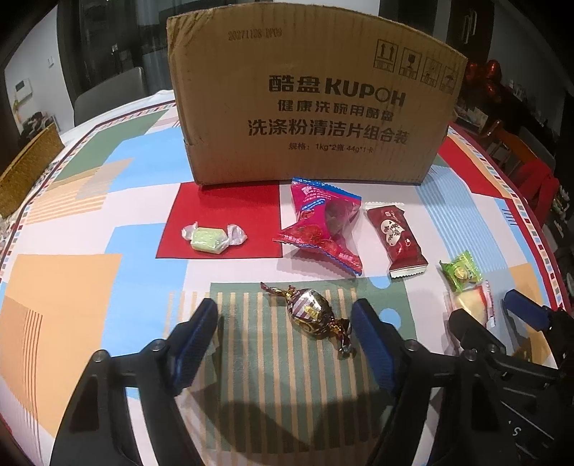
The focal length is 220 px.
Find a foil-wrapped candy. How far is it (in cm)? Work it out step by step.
Pixel: (309, 309)
Edges: (299, 325), (324, 297)
Apparent span = sqrt((324 - 299)^2 + (325 - 297)^2) = 38 px
Physical span: about 2.0 cm
Distance from the camera = focal length * physical span / apparent span = 220 * 2.0 / 38 = 11.6 cm
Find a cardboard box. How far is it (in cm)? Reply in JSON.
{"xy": [283, 91], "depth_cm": 12.1}
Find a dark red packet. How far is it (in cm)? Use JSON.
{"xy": [387, 219], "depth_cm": 15.0}
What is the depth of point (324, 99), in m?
0.13
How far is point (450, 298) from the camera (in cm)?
13.0
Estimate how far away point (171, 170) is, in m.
0.21
